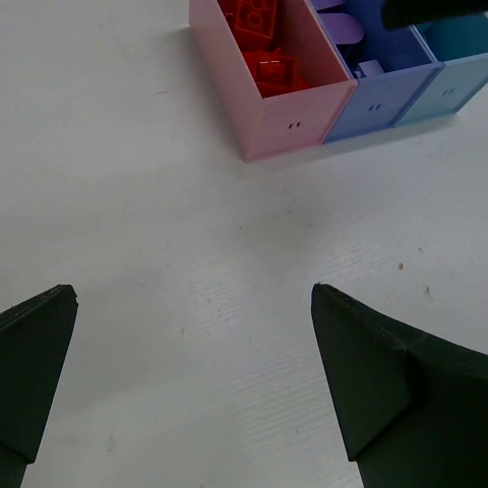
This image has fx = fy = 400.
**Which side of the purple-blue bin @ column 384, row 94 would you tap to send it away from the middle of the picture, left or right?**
Left.

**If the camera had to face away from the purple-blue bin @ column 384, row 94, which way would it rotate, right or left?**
Left.

